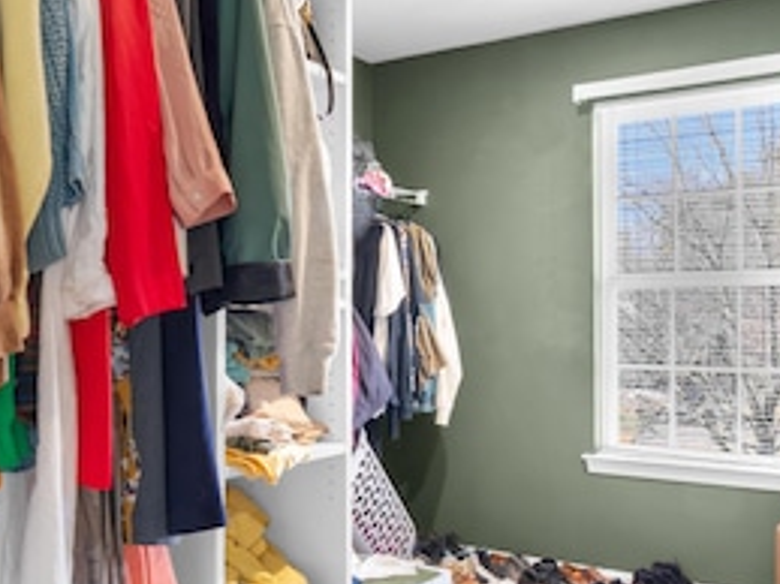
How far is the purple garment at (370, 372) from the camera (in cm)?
273.2
